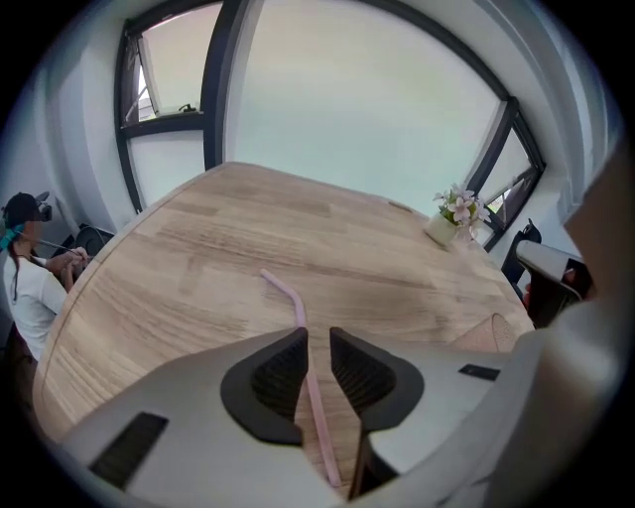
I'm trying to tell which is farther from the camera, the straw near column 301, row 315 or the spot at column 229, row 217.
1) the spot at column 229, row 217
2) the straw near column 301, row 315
1) the spot at column 229, row 217
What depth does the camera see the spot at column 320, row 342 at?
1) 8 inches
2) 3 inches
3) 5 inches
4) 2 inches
3) 5 inches
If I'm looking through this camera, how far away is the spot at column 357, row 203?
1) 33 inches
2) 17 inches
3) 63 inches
2) 17 inches
